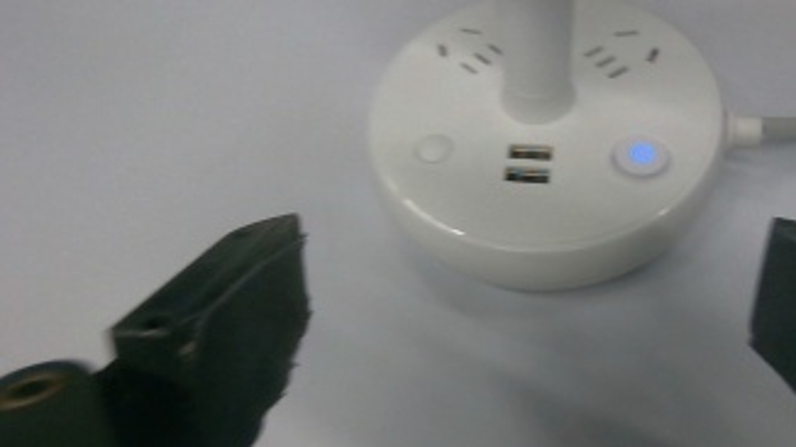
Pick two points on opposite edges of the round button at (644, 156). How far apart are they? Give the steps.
Real size ≈ 1.6 cm
Opposite edges: (614, 156), (667, 156)
Size in pixels = 667 - 614 = 53 px
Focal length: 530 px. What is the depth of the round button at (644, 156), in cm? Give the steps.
Distance from the camera = focal length × real size / size in pixels = 530 × 1.6 / 53 = 16.0 cm
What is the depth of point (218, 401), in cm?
6.7
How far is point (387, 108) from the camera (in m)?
0.181
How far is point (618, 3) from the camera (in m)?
0.198
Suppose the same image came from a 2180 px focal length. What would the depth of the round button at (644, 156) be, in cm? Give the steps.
Distance from the camera = focal length × real size / size in pixels = 2180 × 1.6 / 53 = 65.8 cm
